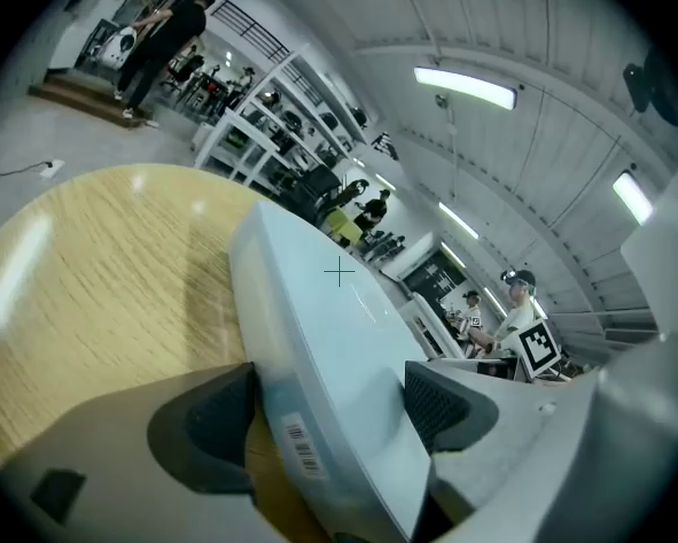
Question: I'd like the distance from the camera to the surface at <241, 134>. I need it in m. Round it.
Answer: The camera is separated from the surface at <241, 134> by 2.2 m.

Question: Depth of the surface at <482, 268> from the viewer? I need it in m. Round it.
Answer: The surface at <482, 268> sits 4.9 m from the camera.

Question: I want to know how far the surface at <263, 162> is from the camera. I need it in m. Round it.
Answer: The surface at <263, 162> appears at a camera distance of 1.5 m.

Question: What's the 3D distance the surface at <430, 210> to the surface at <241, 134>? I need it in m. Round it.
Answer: The real-world distance between the surface at <430, 210> and the surface at <241, 134> is approximately 5.7 m.

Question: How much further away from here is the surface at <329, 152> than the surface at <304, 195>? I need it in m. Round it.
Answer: The difference in camera distance, the surface at <329, 152> minus the surface at <304, 195>, is 1.1 m.

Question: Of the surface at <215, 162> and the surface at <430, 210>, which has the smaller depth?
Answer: Out of the surface at <215, 162> and the surface at <430, 210>, closest to the camera is the surface at <215, 162>.

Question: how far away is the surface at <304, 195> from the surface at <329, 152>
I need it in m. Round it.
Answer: Measured point to point, the surface at <329, 152> and the surface at <304, 195> are 1.8 m apart.

